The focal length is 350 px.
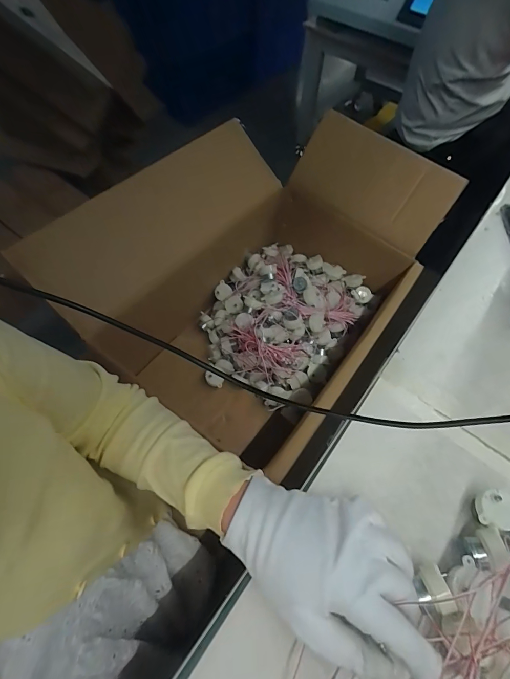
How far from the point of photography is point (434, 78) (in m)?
0.736

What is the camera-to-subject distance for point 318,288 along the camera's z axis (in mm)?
631

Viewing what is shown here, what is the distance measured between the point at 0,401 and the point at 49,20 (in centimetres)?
137.6

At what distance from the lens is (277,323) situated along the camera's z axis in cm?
59.0

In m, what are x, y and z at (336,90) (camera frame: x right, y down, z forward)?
(0.464, -1.415, 1.917)

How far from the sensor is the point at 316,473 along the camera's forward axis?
325 millimetres

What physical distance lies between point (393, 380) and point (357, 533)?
0.541ft

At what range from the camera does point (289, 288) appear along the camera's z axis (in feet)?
2.049

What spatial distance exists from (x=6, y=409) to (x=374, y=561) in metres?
0.276

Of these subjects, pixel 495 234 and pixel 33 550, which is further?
pixel 495 234

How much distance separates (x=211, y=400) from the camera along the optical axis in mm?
584

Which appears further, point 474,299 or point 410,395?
point 474,299

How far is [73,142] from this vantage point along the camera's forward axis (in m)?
1.165

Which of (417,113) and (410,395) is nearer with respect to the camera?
(410,395)

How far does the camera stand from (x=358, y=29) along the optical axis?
1102 millimetres

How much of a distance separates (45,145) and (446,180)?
4.288 ft

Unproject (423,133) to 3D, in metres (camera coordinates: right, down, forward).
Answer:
(0.430, -0.526, 0.858)

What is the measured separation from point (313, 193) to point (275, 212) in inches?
3.26

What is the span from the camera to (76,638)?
11.24 inches

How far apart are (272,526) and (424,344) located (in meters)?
0.261

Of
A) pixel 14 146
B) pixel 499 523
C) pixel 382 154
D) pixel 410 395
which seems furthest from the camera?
pixel 14 146

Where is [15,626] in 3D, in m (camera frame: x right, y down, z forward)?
(-0.150, 0.180, 0.224)

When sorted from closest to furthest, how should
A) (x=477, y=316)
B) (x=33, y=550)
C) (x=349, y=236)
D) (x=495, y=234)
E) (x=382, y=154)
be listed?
(x=33, y=550) → (x=477, y=316) → (x=495, y=234) → (x=382, y=154) → (x=349, y=236)
